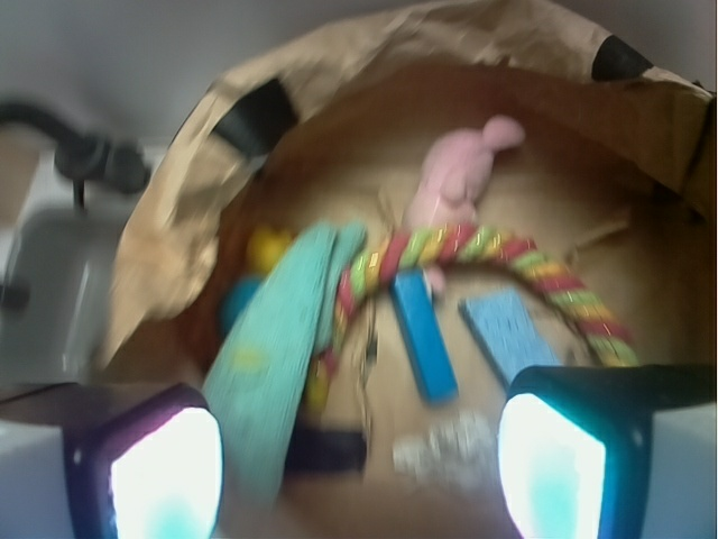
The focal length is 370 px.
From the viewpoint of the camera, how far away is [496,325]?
19.2 cm

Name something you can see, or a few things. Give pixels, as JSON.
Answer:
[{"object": "crumpled white paper", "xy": [449, 449]}, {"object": "rope", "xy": [471, 246]}, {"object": "bunny", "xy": [453, 180]}]
